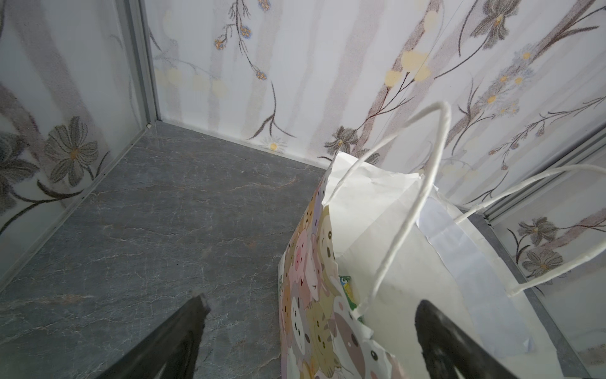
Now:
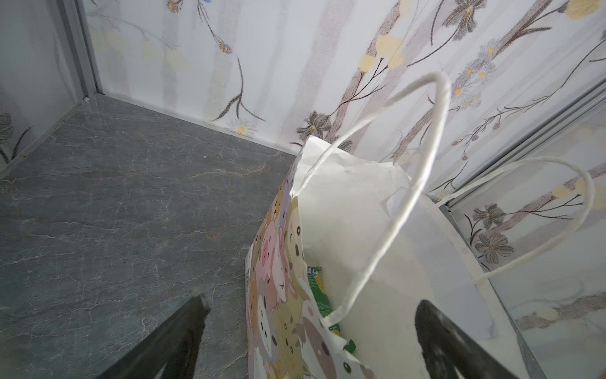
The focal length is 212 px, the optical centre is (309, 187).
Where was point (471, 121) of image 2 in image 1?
[509, 129]
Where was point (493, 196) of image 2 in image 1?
[542, 209]
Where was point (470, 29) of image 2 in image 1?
[501, 37]
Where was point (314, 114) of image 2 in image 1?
[341, 129]
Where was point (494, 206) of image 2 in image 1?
[544, 219]
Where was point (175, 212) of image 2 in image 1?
[217, 221]
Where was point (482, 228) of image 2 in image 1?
[530, 244]
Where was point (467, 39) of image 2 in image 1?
[498, 46]
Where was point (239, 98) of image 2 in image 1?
[272, 118]
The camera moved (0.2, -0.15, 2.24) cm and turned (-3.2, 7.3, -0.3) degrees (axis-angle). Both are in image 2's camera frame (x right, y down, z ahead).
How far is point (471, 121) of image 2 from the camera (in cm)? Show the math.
Same point in image 1: (509, 129)
Lens distortion: small
Without the rotation = (509, 129) rotated by (3.2, -7.3, 0.3) degrees = (466, 124)
Shift in x = 466 - 471 = -5 px, too small to triangulate
Estimated depth ≈ 66.2 cm
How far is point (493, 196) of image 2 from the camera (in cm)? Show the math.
Same point in image 1: (542, 209)
Lens distortion: small
Without the rotation = (542, 209) rotated by (3.2, -7.3, 0.3) degrees = (489, 196)
Shift in x = 489 - 493 = -4 px, too small to triangulate
Estimated depth ≈ 78.7 cm
